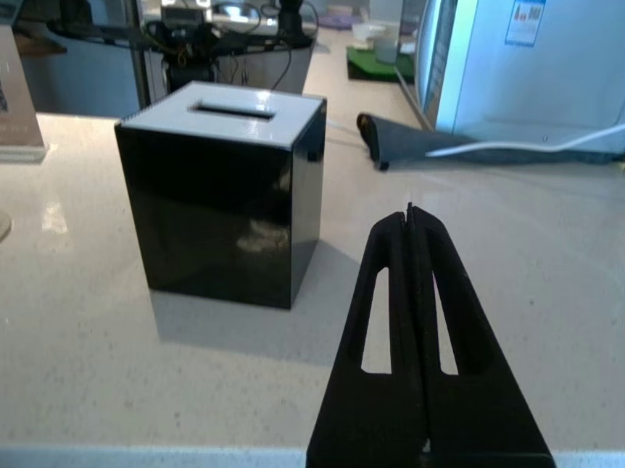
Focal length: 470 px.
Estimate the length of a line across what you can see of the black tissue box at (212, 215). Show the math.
Actual span ≈ 18.9 cm
Edges: (202, 295), (229, 85)
Span in the image = √((229 − 202)² + (295 − 85)²) = 212 px
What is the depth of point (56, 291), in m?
0.400
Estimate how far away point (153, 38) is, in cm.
136.4
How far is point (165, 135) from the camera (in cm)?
32.9
